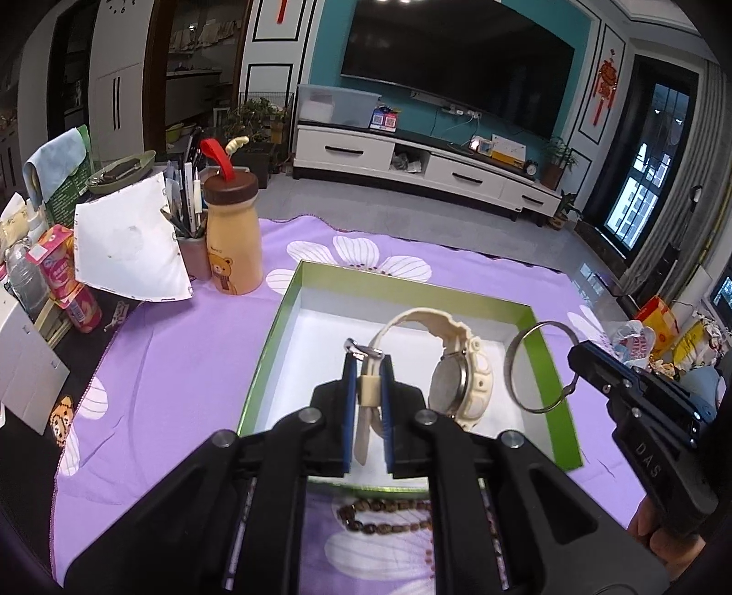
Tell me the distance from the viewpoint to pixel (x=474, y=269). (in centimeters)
47.3
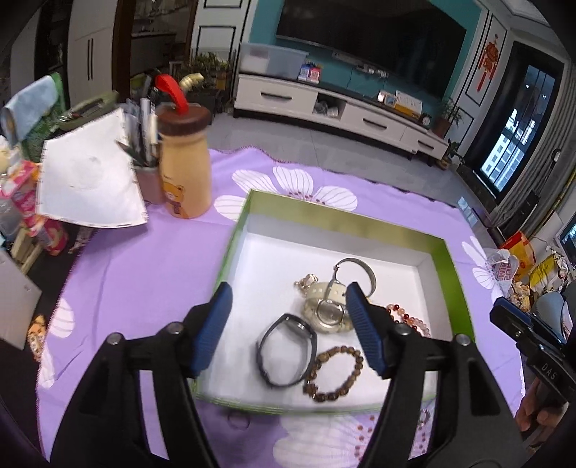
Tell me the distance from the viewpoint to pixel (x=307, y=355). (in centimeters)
19.7
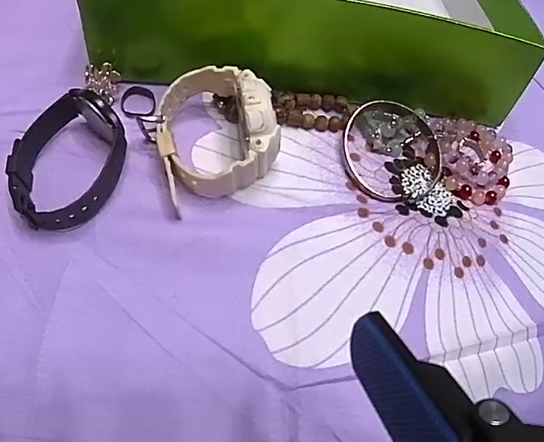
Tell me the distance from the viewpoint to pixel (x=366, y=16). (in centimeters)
21.6
